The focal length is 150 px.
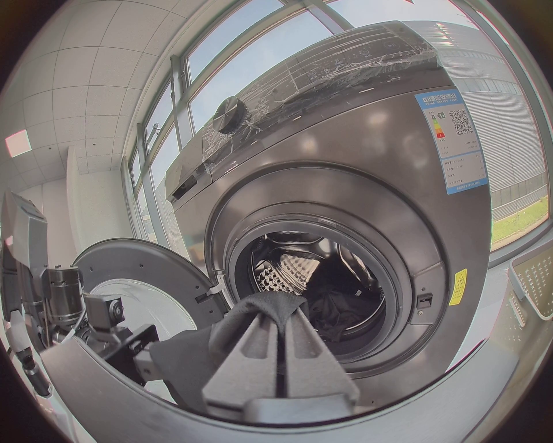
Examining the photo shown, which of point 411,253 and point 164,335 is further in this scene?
point 164,335

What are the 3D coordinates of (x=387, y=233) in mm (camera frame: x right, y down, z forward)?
(127, 15, 149)

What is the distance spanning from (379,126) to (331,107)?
0.056 m

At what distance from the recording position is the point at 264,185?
0.690ft

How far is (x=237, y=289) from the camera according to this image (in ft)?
1.003

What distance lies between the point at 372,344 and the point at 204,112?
1791mm

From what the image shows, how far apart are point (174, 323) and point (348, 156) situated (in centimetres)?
42.6

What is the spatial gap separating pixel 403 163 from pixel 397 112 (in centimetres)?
5.5

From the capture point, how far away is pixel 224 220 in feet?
0.887

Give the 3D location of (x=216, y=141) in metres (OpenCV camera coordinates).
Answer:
(-0.099, -0.131, 0.217)

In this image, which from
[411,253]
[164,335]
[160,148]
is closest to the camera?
[411,253]

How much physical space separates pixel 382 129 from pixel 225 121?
0.665ft

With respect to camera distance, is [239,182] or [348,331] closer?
[239,182]

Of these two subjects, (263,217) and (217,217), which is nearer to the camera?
(263,217)

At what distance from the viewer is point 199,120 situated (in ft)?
3.898

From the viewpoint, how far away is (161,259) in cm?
25.9

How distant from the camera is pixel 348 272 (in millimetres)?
454

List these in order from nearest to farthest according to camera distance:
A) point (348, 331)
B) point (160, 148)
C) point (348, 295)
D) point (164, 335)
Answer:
point (164, 335)
point (348, 331)
point (348, 295)
point (160, 148)

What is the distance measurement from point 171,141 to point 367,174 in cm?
220.2

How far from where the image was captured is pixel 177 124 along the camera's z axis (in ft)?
3.690

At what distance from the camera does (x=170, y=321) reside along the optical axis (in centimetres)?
23.7

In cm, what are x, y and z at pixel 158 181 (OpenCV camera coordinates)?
(-182.3, -60.5, 187.5)

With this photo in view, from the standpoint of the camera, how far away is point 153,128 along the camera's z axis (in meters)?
1.450
